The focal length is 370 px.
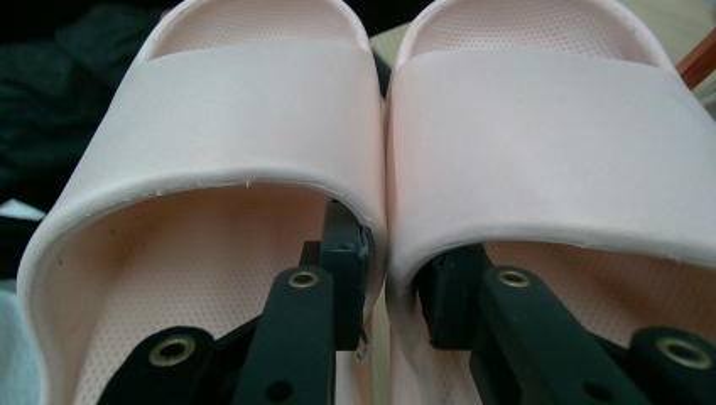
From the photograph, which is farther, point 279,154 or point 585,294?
point 585,294

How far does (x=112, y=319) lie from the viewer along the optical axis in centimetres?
11.6

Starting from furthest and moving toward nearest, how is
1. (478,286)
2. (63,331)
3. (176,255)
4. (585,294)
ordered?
(176,255), (585,294), (63,331), (478,286)

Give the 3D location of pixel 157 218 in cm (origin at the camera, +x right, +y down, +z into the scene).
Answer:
(-7.8, 0.6, 14.4)

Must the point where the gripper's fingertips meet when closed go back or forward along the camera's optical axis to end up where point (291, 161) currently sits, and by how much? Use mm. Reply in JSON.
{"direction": "back", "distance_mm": 25}

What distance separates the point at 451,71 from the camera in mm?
115

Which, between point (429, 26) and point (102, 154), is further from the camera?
point (429, 26)

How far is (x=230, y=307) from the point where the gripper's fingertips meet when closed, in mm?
68

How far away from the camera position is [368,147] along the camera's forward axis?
109mm

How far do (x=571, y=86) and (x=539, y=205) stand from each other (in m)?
0.045

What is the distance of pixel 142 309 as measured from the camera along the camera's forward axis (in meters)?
0.123

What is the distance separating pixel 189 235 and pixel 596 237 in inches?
5.49

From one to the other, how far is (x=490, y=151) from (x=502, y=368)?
4.6cm

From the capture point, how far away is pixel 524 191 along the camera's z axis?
7.7cm

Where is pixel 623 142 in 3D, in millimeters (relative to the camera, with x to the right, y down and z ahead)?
(62, -14, 85)

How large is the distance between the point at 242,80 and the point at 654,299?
13.4 centimetres

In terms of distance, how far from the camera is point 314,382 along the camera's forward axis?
0.047 meters

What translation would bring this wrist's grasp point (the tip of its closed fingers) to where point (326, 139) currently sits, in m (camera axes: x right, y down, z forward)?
(-0.017, -0.023, -0.016)

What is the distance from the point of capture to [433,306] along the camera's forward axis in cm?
7.9

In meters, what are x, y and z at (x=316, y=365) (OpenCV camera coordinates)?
(-0.005, 0.022, 0.049)

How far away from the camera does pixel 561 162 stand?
81 millimetres

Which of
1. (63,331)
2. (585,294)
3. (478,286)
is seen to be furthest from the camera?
(585,294)

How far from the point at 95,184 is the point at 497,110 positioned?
0.321 ft

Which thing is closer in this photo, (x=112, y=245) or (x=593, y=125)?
(x=593, y=125)

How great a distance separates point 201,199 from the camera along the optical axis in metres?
0.161

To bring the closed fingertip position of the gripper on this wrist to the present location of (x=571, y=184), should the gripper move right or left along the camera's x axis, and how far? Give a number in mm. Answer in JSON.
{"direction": "right", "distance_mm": 36}
